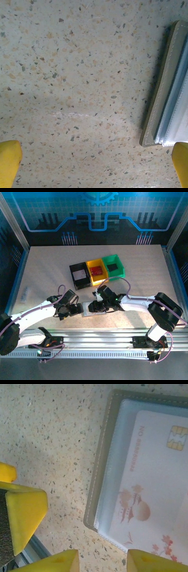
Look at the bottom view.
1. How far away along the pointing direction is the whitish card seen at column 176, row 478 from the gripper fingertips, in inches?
1.1
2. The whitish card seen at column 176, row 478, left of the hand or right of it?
right
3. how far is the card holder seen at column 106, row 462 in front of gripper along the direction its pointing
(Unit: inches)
2.8
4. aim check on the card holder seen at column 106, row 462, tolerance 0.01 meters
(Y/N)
N
